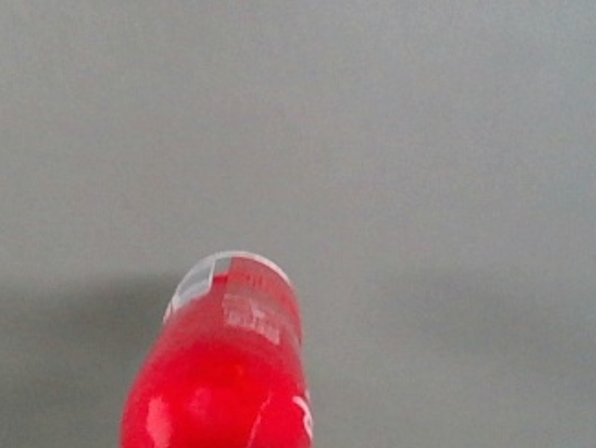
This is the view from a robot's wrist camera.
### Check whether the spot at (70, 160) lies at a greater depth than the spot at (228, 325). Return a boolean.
True

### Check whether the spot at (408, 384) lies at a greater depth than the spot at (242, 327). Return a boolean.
True

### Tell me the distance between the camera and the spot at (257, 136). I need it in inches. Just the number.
17.0

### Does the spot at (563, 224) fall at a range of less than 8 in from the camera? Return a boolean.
False

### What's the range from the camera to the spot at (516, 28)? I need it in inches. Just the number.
16.9

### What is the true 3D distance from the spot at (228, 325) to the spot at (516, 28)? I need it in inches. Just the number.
12.7

